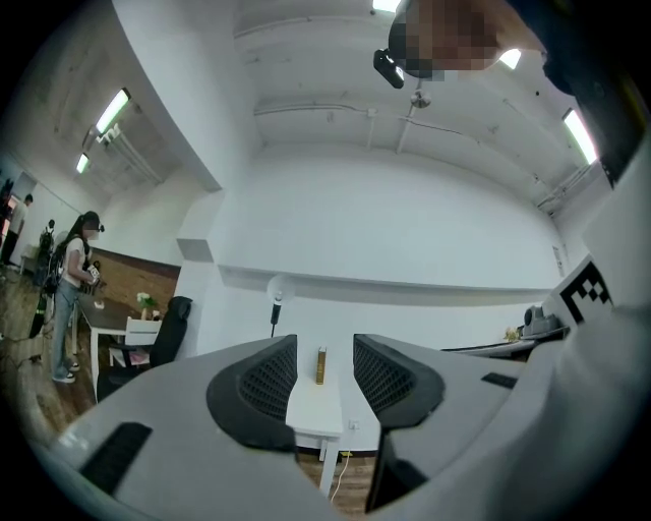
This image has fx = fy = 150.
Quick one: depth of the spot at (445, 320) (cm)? I'd estimate 106.5 cm.
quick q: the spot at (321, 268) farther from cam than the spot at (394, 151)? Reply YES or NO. NO
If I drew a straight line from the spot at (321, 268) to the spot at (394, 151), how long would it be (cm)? Around 170.9 cm, point to point.
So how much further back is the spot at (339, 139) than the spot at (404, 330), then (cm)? About 50.3 cm.
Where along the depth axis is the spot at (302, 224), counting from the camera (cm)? Looks like 122.5 cm.
